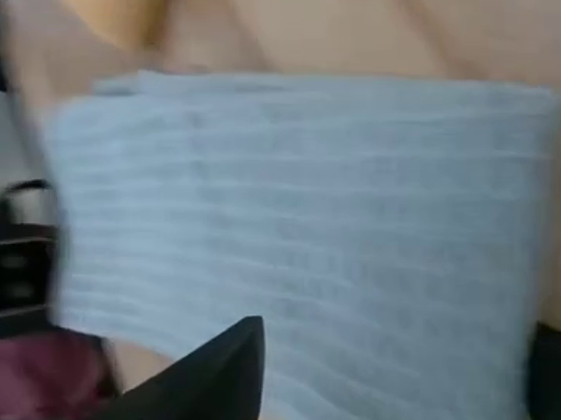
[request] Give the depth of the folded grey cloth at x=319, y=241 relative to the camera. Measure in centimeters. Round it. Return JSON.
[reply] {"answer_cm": 13}
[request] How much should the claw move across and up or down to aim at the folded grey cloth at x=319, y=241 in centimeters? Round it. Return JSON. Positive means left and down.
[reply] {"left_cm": 2, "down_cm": -1}
